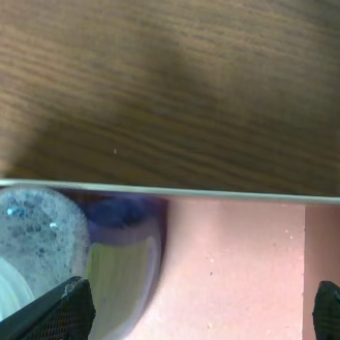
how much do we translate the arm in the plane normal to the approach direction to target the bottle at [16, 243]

The move is 5.9 centimeters left and 0.9 centimeters up.

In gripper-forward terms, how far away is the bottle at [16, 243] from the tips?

The bottle at [16, 243] is 1.8 centimeters ahead.

